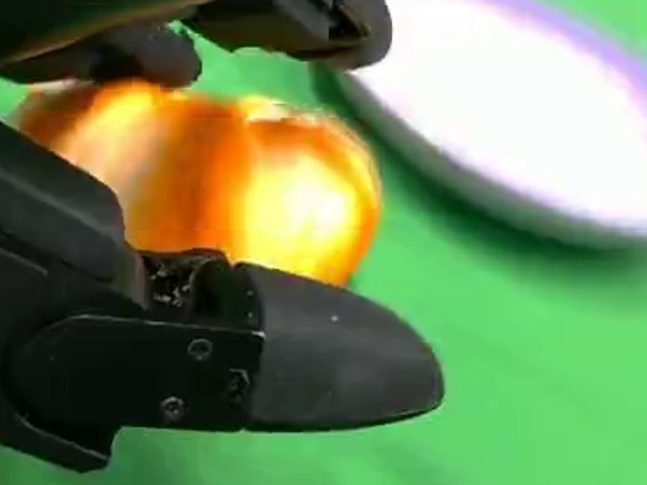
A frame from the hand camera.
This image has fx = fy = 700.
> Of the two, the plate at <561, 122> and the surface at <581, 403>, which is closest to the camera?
The surface at <581, 403>.
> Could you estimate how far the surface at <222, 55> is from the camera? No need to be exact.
About 27 centimeters.
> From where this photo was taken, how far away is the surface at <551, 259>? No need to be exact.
About 26 centimeters.
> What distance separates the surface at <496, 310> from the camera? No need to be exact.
About 23 centimeters.
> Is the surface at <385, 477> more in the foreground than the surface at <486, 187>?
Yes.
